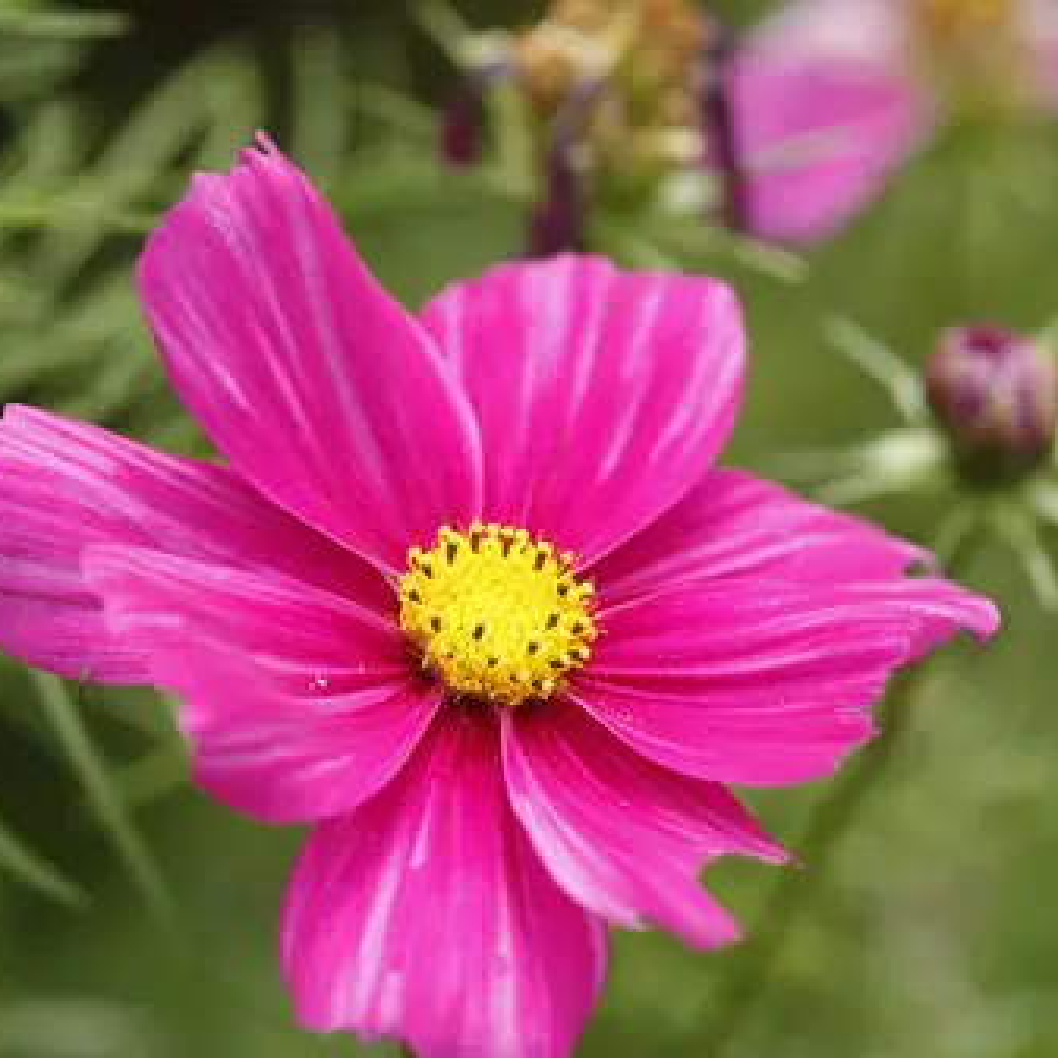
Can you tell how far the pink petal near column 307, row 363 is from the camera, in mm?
Depth: 250 millimetres.
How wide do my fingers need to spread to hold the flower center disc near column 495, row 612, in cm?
It's about 1.4 centimetres across.
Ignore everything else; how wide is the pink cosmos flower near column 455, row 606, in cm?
Around 6.1 centimetres across.
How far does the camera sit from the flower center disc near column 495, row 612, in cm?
I'd estimate 24.8 centimetres.
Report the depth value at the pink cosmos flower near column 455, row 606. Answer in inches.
Estimated at 9.9 inches.
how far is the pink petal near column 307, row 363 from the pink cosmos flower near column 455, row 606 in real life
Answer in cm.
The distance is about 2.0 centimetres.
